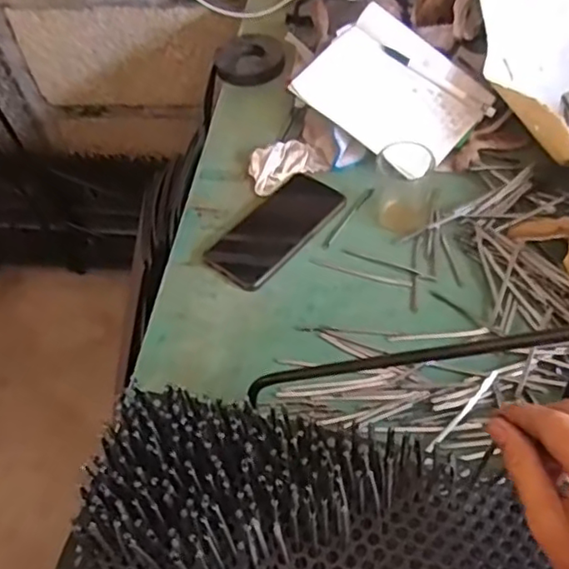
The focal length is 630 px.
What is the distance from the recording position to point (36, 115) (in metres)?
1.32

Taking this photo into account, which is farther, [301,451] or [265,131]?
[265,131]

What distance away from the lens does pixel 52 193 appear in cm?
128.7

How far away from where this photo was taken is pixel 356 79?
2.542ft

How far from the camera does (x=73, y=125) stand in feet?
4.40

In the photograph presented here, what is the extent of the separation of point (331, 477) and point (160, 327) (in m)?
0.29

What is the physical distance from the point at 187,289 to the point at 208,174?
181 mm

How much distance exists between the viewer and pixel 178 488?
1.312 feet

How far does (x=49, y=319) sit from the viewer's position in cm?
139.4

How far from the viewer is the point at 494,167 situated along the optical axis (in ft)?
2.34

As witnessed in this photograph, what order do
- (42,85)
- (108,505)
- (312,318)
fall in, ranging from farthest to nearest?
(42,85)
(312,318)
(108,505)

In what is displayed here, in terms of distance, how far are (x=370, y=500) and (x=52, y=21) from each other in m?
1.07

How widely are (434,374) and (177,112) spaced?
91.8 cm

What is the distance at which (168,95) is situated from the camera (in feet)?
4.10

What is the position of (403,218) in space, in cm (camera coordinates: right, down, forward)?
(13.1, -7.2, 69.0)

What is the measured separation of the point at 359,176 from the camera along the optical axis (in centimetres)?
74.2

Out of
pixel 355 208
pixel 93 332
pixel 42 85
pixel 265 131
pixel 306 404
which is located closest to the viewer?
pixel 306 404

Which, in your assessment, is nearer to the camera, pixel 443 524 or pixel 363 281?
pixel 443 524

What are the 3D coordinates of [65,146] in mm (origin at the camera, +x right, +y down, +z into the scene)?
(-474, -299, 1381)

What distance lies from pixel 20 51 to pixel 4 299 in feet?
1.79

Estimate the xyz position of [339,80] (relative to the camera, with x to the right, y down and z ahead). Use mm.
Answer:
(67, -249, 773)

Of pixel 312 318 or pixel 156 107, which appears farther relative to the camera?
pixel 156 107

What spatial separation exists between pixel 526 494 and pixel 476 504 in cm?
10.0
